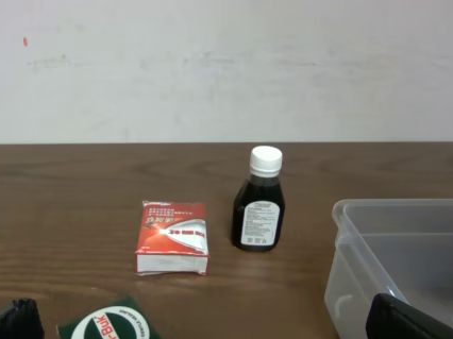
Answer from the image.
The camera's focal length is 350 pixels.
1. Which is longer in reality, the white cap seen at (265,155) or the small dark bottle?
small dark bottle
2. From the camera's view, does the container seen at (407,240) sit to the right or to the left of the white cap seen at (265,155)?
right
3. Horizontally in the image, is the container seen at (407,240) on the left or the right of the small dark bottle?
right
4. vertically in the picture, does the white cap seen at (265,155) go down or up to reach the container seen at (407,240)?
down
